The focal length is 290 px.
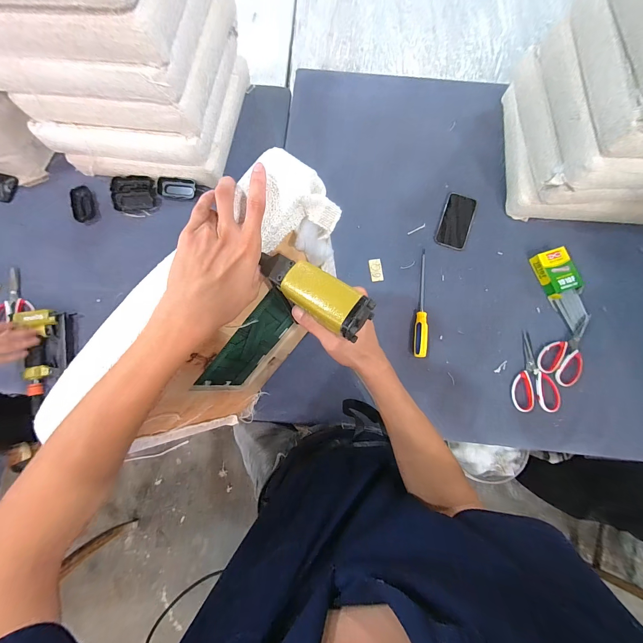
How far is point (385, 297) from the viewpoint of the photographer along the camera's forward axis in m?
0.789

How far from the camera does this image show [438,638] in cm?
18.1

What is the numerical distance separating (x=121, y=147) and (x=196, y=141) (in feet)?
0.731

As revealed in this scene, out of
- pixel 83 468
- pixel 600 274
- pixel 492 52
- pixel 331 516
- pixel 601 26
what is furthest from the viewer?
pixel 492 52

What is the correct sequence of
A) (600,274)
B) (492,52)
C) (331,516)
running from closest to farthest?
(331,516)
(600,274)
(492,52)

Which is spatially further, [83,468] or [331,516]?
[331,516]

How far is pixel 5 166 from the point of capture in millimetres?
873

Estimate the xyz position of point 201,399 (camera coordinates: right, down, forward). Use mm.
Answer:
(-193, 125, 471)

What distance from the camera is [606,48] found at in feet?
1.962

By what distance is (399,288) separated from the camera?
79.4 centimetres

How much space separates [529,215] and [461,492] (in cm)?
80.2

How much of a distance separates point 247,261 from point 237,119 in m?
0.863

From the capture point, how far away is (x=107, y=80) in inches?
24.34

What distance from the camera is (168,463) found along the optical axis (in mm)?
1506

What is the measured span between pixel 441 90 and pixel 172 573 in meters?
2.293

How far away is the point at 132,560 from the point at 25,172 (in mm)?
1708

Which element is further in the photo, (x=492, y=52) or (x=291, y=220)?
(x=492, y=52)

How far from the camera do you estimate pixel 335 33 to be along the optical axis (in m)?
1.230

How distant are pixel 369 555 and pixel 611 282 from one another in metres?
0.994

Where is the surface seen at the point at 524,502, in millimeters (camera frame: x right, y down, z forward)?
(1003, 892, 1447)

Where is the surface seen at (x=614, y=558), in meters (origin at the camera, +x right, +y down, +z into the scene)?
(1.484, 1.200, 1.483)

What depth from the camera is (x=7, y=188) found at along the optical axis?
912mm

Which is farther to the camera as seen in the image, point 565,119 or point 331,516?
point 565,119
